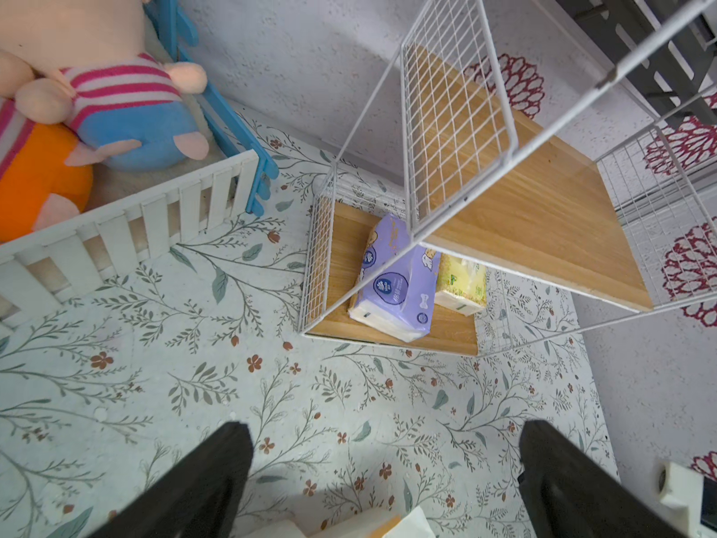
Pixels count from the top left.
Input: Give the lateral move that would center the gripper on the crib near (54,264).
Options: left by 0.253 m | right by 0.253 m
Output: left by 0.253 m
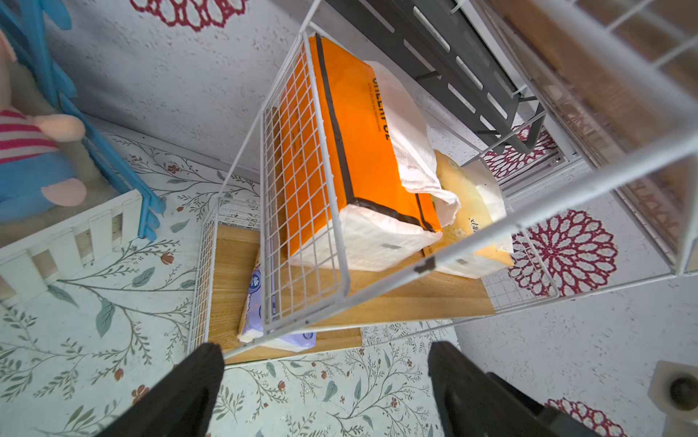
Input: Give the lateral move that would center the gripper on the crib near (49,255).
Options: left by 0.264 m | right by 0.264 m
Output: left by 0.264 m
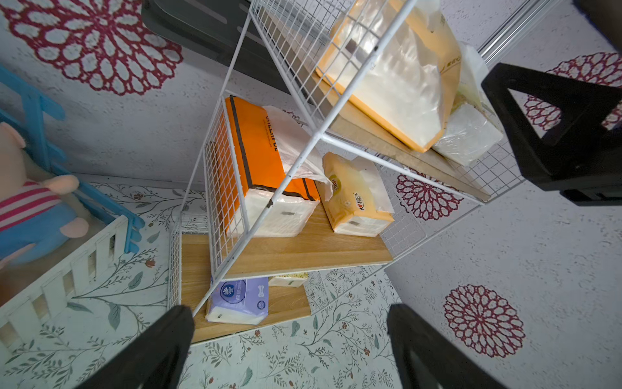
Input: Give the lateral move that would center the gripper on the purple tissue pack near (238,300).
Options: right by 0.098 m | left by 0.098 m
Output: left by 0.098 m
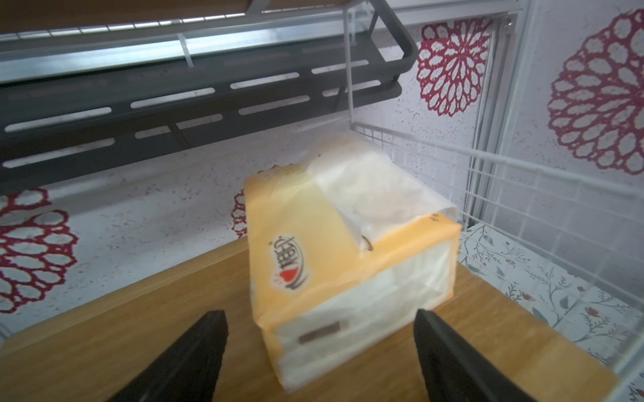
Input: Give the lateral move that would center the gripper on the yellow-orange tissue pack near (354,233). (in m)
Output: Right by 0.016 m.
